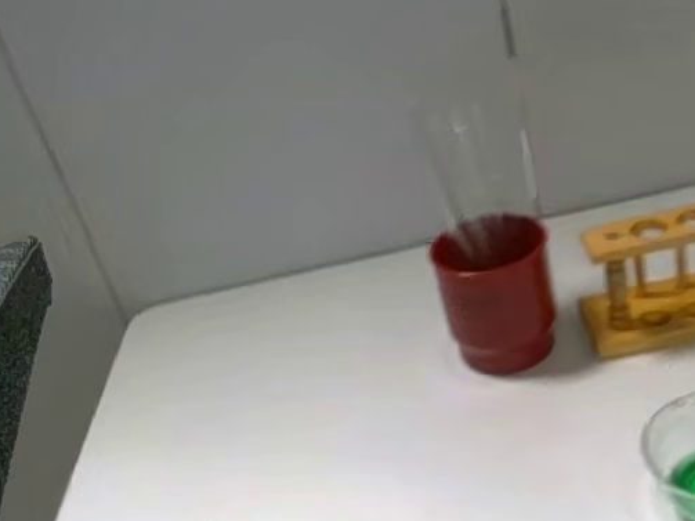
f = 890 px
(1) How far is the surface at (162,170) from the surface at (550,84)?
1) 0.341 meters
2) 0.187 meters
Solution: 1
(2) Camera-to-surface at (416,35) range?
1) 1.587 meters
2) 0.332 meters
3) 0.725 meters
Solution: 3
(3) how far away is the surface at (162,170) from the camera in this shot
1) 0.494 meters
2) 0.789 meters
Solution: 2
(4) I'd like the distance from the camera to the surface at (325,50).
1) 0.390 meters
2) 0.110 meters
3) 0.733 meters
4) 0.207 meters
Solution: 3
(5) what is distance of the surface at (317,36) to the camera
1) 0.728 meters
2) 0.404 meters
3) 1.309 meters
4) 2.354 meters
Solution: 1
